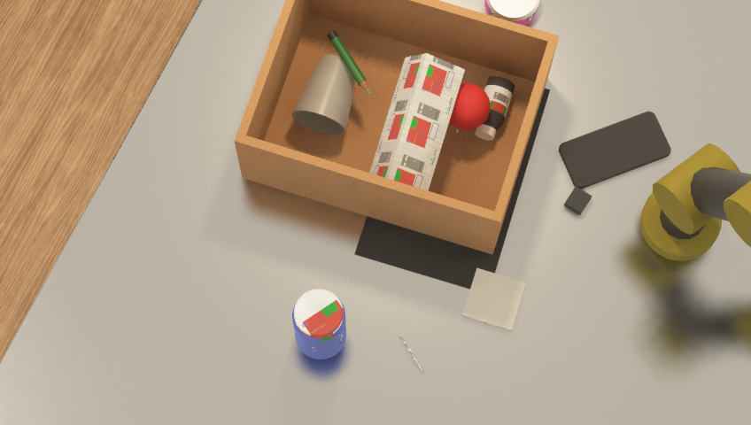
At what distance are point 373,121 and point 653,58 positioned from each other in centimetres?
45.0

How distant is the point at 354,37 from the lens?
280.8 centimetres

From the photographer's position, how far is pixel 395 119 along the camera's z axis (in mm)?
2655

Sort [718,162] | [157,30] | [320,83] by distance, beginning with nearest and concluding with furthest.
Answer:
[718,162], [320,83], [157,30]

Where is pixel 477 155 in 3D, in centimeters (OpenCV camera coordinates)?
(15.7, -8.8, 275.2)

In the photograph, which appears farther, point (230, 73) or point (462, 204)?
point (230, 73)

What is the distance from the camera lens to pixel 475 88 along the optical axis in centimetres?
268.4

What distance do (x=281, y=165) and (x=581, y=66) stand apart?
518 mm

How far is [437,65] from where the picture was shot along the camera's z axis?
264.4cm

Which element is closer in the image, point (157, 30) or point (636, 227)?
point (636, 227)

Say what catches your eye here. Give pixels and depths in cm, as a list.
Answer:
- block (577, 200): 272.0 cm
- jar (320, 324): 252.9 cm

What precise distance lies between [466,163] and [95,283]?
23.28 inches

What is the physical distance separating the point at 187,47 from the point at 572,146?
61.9cm

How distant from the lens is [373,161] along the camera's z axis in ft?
8.773

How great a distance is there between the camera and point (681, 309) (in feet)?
8.812

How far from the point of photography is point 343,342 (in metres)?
2.636

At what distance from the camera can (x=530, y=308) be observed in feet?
8.809

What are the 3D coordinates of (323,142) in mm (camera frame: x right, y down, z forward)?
(-80, -107, 2756)
